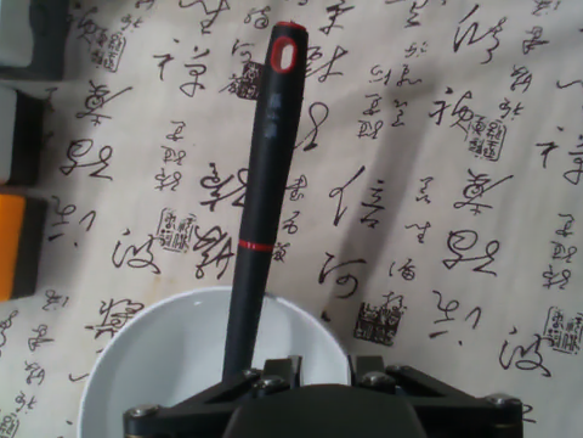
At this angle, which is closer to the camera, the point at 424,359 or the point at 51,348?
the point at 424,359

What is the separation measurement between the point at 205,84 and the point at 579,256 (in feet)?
1.04

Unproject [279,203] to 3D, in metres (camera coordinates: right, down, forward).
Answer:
(-0.007, -0.009, 0.328)

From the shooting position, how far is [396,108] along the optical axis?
42.1 cm

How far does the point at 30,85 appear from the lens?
0.46 m

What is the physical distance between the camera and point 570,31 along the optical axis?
1.324ft

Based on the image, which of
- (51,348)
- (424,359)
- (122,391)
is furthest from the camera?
(51,348)

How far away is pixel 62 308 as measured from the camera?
44.8 centimetres

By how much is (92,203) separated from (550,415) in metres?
0.39

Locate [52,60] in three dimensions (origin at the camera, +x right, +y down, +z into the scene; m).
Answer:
(-0.182, -0.122, 0.437)

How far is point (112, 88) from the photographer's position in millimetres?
445

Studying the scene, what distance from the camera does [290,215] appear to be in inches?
16.83

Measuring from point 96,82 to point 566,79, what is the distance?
0.36 meters

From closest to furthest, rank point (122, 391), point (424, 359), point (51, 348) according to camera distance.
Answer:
point (122, 391) → point (424, 359) → point (51, 348)

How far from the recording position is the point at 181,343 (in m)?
0.40

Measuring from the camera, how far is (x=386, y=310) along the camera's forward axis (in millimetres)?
416

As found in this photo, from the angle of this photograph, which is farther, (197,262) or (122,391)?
(197,262)

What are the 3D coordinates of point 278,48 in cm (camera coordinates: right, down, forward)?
(-0.7, -9.5, 30.6)

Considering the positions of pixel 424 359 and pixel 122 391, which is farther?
pixel 424 359

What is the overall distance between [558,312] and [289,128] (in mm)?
252

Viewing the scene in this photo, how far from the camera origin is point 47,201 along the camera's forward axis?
451 millimetres

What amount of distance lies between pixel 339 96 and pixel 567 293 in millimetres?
229
